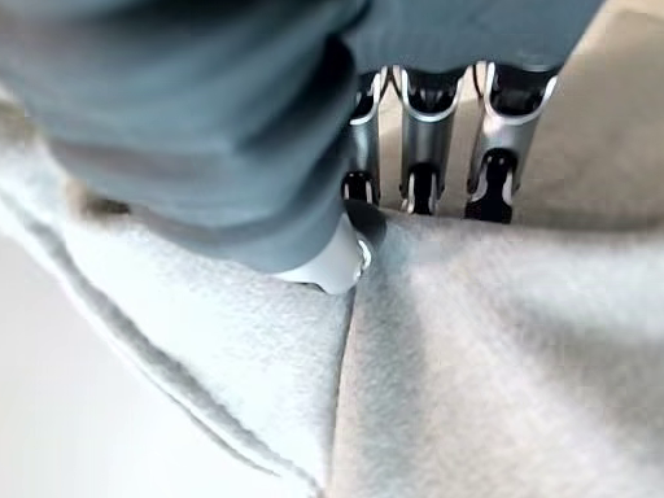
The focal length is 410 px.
For this image, determine the depth of the spot at (250,349).
9.5 centimetres
For this image, determine the depth of the spot at (186,372).
10.6 centimetres
For this image, determine the depth of the spot at (629,453).
10.0 centimetres
